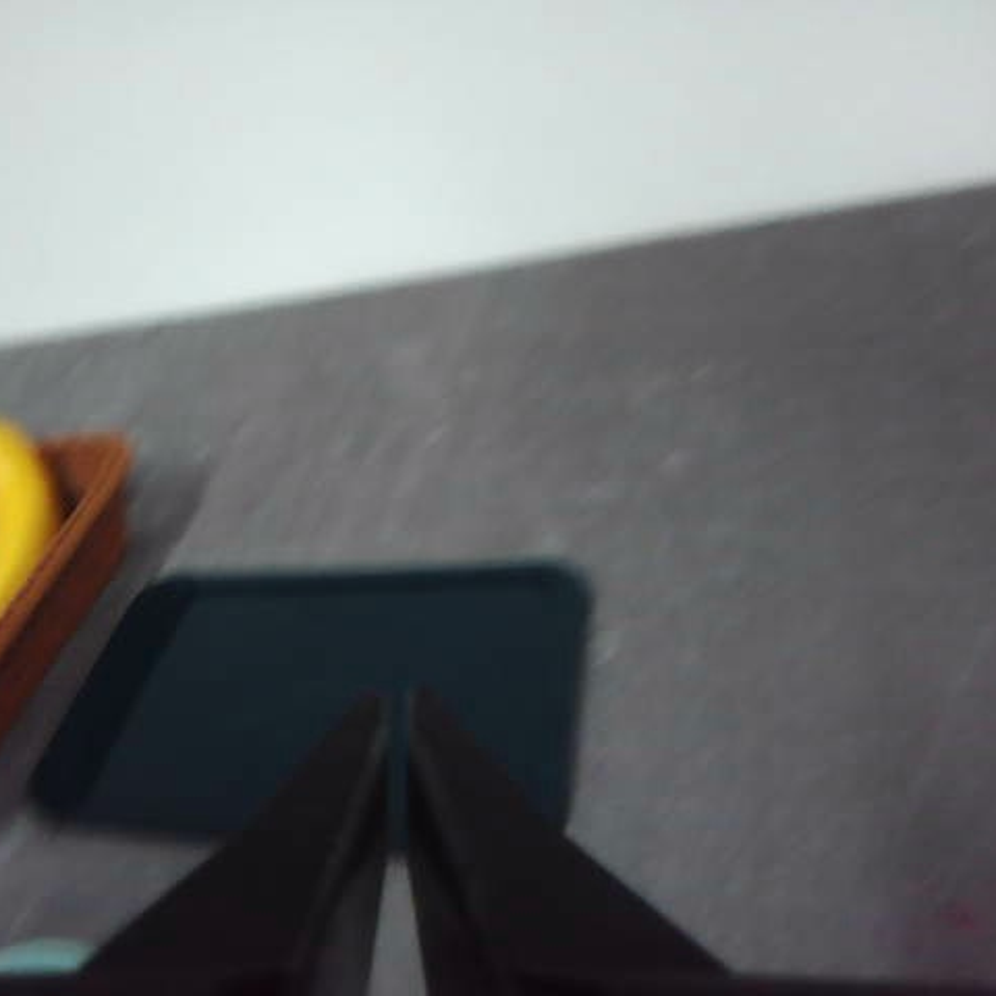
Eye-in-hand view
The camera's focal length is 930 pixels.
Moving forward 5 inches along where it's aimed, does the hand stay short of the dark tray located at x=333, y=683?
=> yes
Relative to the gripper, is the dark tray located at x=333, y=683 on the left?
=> yes
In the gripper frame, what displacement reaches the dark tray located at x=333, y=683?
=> 1.2 inches left, 7.2 inches down, 11.6 inches forward
